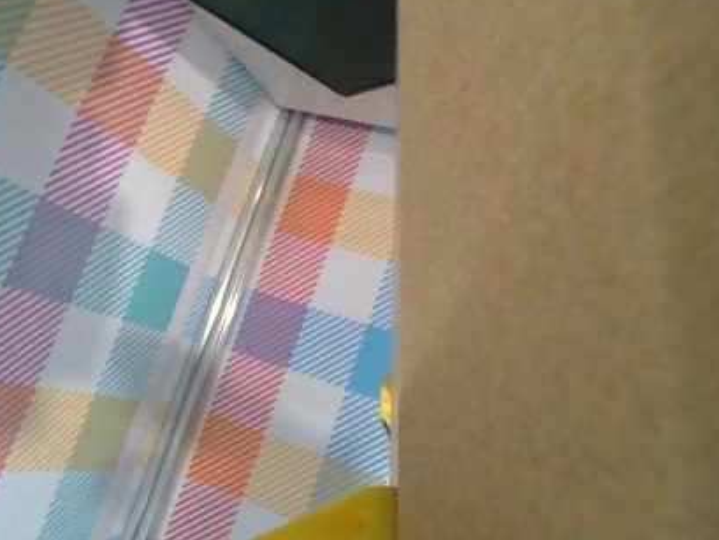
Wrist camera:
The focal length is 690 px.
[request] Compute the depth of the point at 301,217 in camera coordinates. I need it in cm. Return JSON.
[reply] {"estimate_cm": 97.6}
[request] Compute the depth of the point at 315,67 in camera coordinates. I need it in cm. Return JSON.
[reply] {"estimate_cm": 62.9}
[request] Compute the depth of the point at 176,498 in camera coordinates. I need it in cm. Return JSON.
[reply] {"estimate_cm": 92.8}
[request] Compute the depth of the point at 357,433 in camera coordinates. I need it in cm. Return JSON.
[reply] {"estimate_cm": 87.4}
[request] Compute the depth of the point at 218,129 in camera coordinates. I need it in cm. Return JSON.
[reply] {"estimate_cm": 87.4}
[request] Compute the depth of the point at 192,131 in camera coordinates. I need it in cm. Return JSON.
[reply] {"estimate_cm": 82.7}
